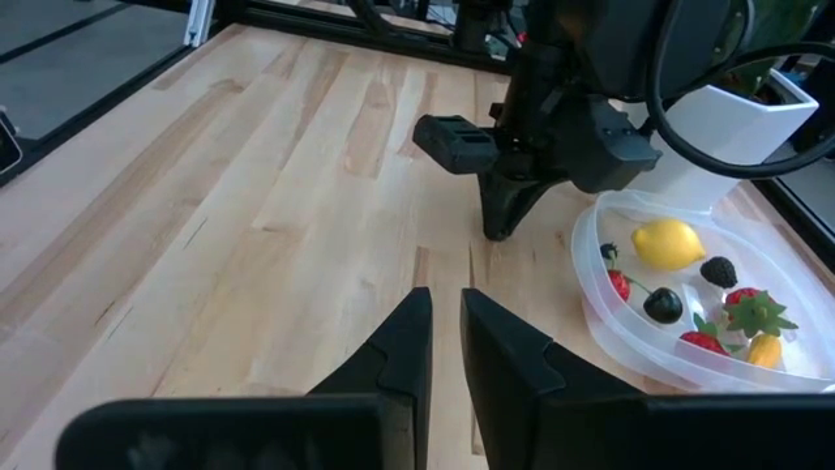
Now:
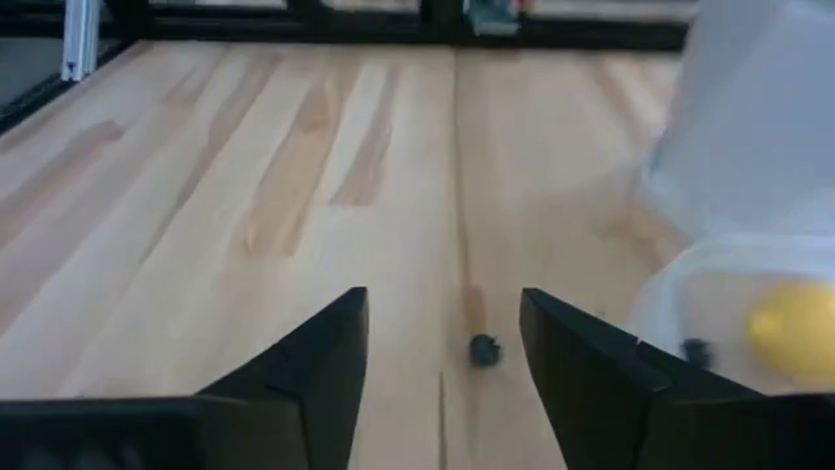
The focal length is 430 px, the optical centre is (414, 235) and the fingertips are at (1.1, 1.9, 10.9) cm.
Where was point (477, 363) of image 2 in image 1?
[488, 236]
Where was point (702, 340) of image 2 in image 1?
[611, 244]
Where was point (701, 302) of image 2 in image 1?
[610, 224]
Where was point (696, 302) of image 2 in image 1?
[609, 226]
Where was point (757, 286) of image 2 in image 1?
[643, 220]
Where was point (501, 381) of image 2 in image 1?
[503, 255]
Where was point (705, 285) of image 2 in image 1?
[612, 215]
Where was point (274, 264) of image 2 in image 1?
[365, 183]
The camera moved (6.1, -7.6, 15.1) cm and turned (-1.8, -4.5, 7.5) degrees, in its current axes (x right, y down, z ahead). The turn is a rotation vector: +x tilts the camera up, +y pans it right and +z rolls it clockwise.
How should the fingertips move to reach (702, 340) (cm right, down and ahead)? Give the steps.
In image 1: (611, 244)
Lens distortion: small
Without the rotation = (611, 244) rotated by (1.8, 4.5, -7.5) degrees = (652, 201)
Disparity in y = 201 − 340 = -139 px
Pixels from centre = 201 − 235 = -34 px
Depth = (focal length × move down − pixels from centre × move ahead) / disparity = (430 × (-7.6) − (-34) × 15.1) / (-139) = (-3268 − (-513.4)) / (-139) = -2754.6 / (-139) = 19.8 cm
Right of the camera ≈ 13.5 cm
Down from the camera ≈ 4.9 cm
From the fingertips = (right, down, depth) − fingertips = (13.5, 4.9, 19.8) − (1.1, 1.9, 10.9) = (12.4, 3.0, 8.9) cm
Is that point where the fingertips would close? no
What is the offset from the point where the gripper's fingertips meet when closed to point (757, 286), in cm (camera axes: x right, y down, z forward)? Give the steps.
In image 1: (643, 220)
Lens distortion: small
Without the rotation = (643, 220) rotated by (1.8, 4.5, -7.5) degrees = (684, 172)
Disparity in y = 172 − 286 = -114 px
Pixels from centre = 172 − 235 = -63 px
Depth = (focal length × move down − pixels from centre × move ahead) / disparity = (430 × (-7.6) − (-63) × 15.1) / (-114) = (-3268 − (-951.3)) / (-114) = -2316.7 / (-114) = 20.3 cm
Right of the camera ≈ 16.5 cm
Down from the camera ≈ 2.5 cm
From the fingertips = (right, down, depth) − fingertips = (16.5, 2.5, 20.3) − (1.1, 1.9, 10.9) = (15.4, 0.6, 9.4) cm
Is that point where the fingertips would close? no
